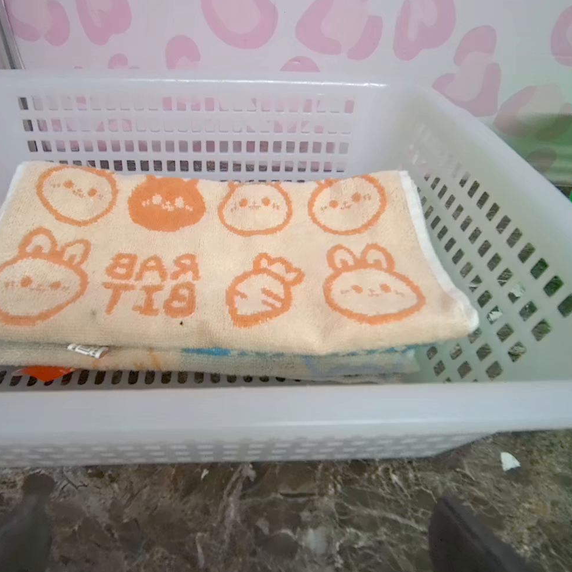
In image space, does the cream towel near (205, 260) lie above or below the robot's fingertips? Above
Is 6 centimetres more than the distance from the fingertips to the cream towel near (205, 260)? No
